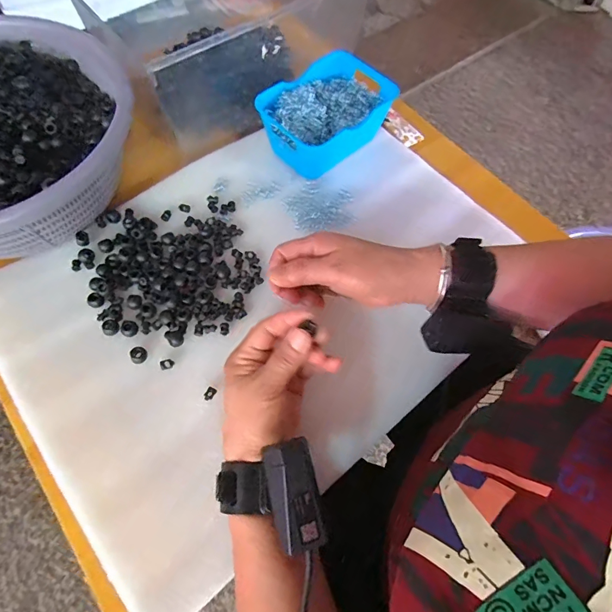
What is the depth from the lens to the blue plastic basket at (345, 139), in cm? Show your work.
Opposite edges: (274, 153), (388, 78)
Actual size across the line of sight ≈ 16.7 cm
Size in the image = √((388 − 274)² + (153 − 78)²) = 136 px
Focal length ≈ 400 px
Depth = focal length × actual size ÷ size in the image = 400 × 16.7 ÷ 136 = 49.1 cm
